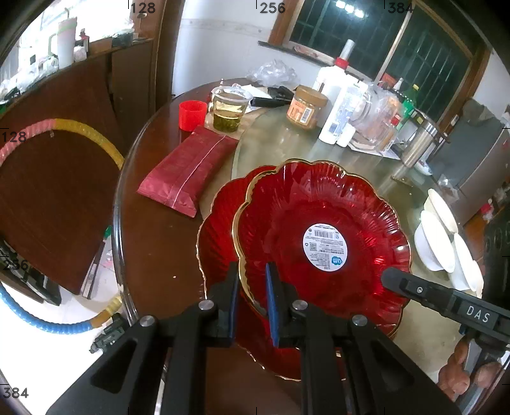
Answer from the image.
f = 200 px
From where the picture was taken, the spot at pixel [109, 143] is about 26.2 inches away.
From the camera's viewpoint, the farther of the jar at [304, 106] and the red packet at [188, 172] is the jar.
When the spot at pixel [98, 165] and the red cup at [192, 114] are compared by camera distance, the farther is the spot at pixel [98, 165].
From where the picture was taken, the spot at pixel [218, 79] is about 53.2 inches away.
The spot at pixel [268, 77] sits 21.3 inches from the camera.
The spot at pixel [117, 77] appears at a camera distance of 26.5 inches.
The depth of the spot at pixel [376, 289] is 5.6 inches.
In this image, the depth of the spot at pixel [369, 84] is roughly 15.7 inches.
